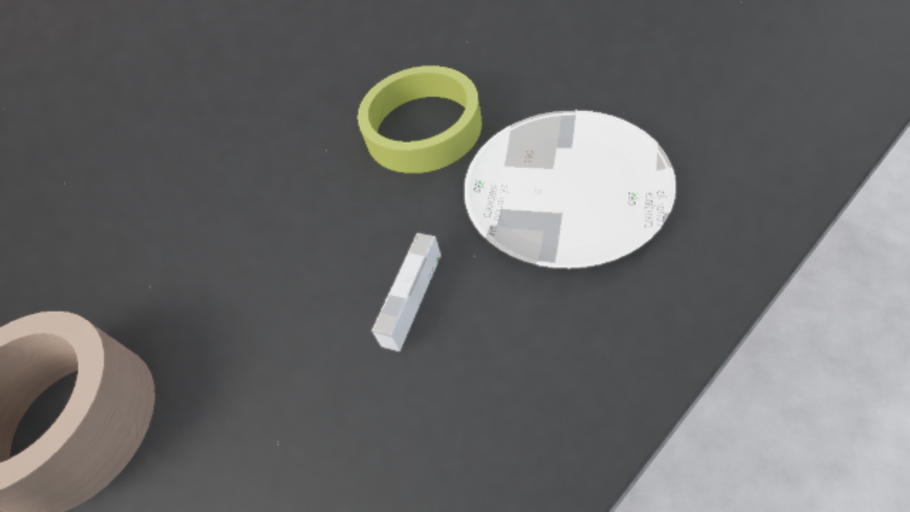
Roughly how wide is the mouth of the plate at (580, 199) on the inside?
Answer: about 132 mm
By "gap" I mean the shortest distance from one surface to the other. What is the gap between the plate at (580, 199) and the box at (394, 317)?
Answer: about 28 mm
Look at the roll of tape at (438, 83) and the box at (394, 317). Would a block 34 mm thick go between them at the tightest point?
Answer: yes
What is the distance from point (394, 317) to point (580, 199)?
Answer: about 149 mm
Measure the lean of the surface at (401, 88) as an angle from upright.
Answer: about 0°
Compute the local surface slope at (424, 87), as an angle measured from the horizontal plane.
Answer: about 90°
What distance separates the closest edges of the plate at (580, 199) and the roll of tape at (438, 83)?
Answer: about 14 mm
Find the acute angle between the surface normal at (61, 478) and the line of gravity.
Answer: about 90°
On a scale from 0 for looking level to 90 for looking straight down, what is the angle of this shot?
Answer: about 54°
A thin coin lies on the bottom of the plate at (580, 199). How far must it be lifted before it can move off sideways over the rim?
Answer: about 7 mm
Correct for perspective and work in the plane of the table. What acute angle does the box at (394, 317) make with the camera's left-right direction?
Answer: about 70°
